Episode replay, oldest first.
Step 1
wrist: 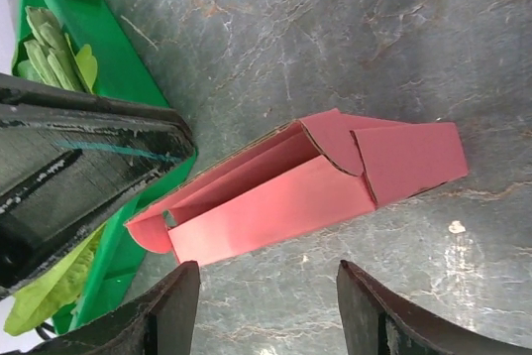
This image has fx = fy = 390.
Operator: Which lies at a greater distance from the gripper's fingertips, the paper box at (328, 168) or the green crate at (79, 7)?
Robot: The green crate.
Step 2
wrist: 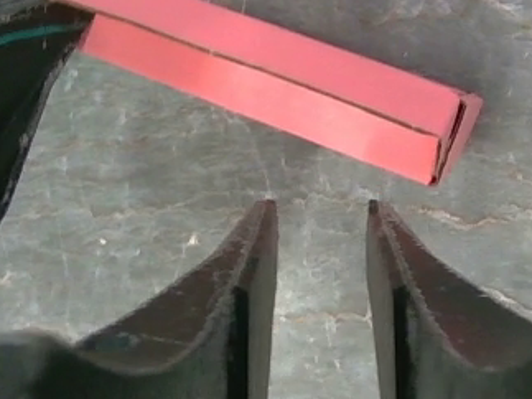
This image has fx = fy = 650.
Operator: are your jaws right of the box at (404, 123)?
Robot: No.
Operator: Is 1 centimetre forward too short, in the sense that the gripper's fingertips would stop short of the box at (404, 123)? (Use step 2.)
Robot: Yes.
